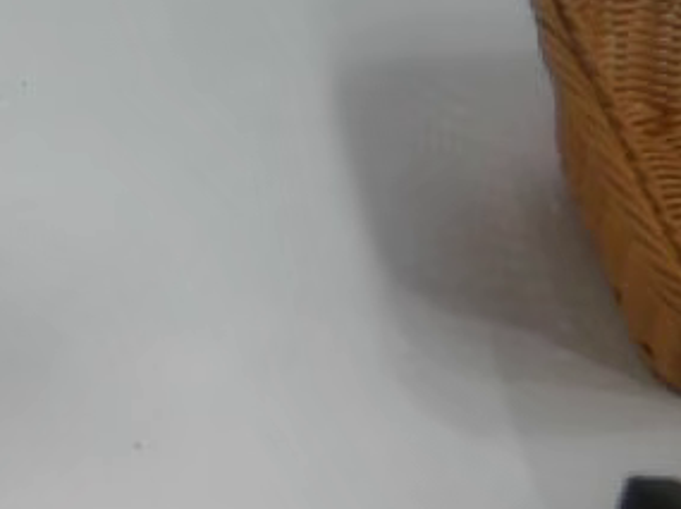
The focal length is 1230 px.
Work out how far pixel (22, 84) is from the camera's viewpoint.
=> The estimated depth of pixel (22, 84) from the camera is 21 in.
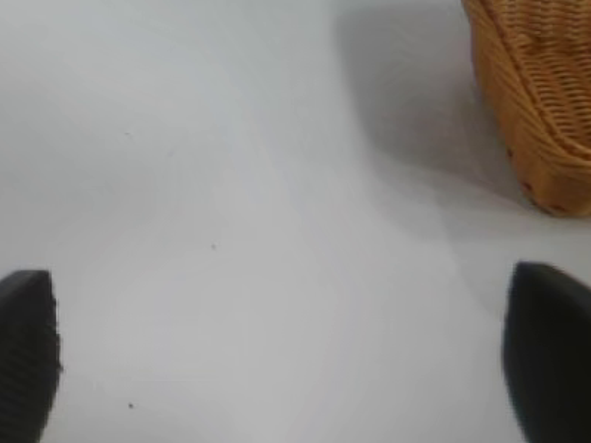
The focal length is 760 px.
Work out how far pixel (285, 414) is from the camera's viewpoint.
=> The estimated depth of pixel (285, 414) from the camera is 15 in.
